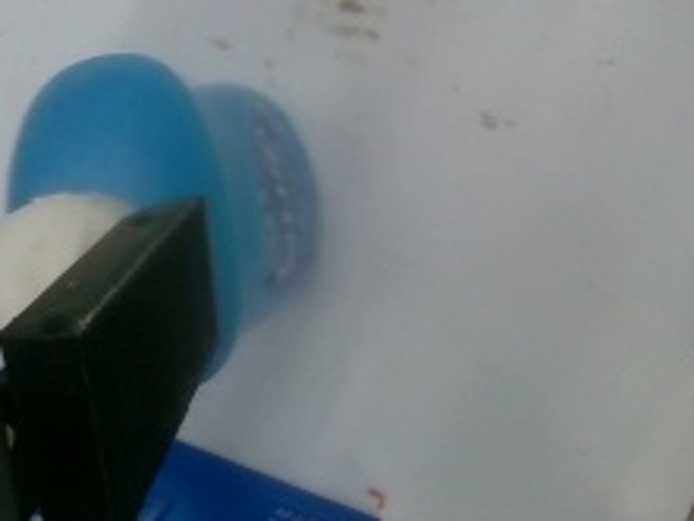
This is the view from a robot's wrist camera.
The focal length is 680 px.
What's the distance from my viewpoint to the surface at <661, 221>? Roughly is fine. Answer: 12 inches.
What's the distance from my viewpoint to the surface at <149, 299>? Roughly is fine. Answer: 3 inches.
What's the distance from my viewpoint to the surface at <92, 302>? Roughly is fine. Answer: 3 inches.
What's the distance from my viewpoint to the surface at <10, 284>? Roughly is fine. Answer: 5 inches.
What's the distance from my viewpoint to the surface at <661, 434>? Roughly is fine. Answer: 13 inches.
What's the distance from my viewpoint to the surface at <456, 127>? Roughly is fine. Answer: 12 inches.
